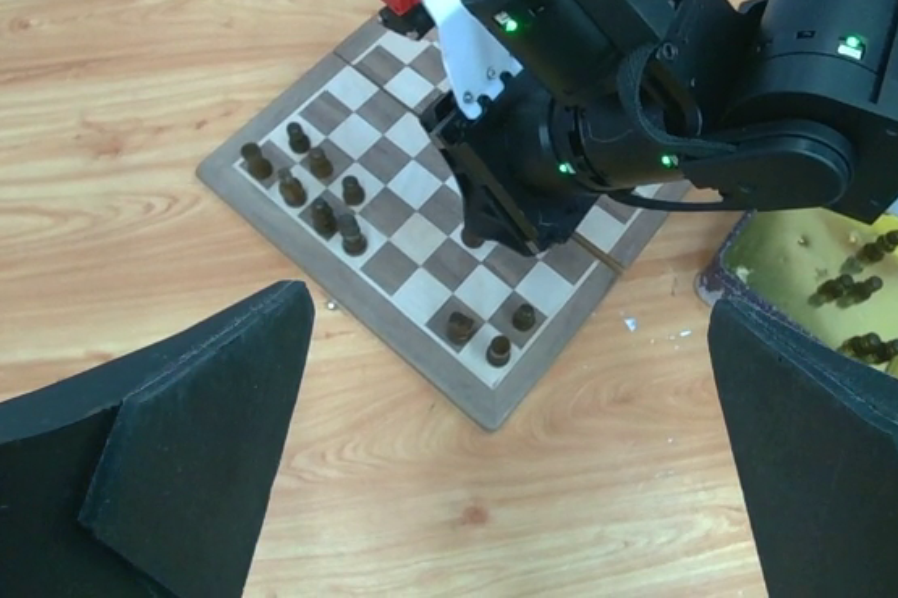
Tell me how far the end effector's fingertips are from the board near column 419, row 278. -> Measured at the fingertips, my distance to the board is 34.8 cm.
